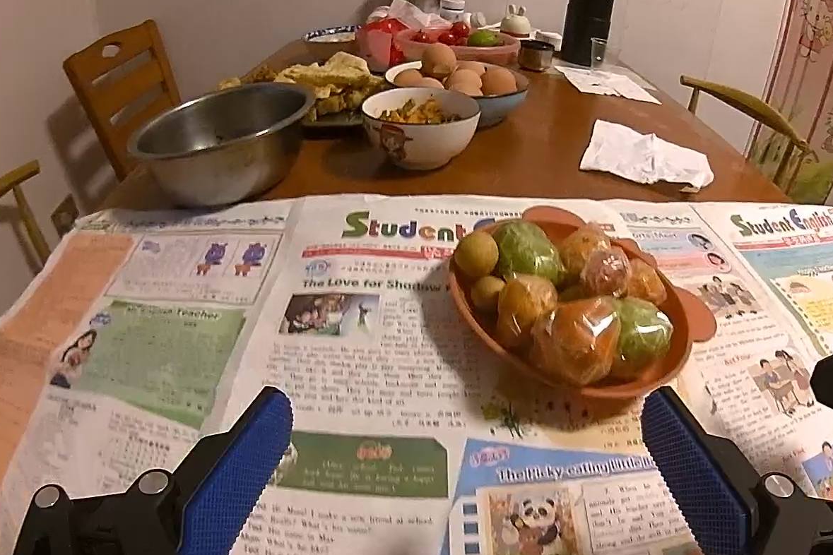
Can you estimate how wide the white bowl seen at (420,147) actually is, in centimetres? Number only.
9.8
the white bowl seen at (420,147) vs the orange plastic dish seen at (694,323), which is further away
white bowl
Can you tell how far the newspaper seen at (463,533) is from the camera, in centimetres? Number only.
16.4
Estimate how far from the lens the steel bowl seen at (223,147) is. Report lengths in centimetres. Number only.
28.2
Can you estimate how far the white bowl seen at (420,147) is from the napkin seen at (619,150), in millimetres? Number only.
255
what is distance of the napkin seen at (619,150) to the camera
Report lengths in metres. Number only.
0.483
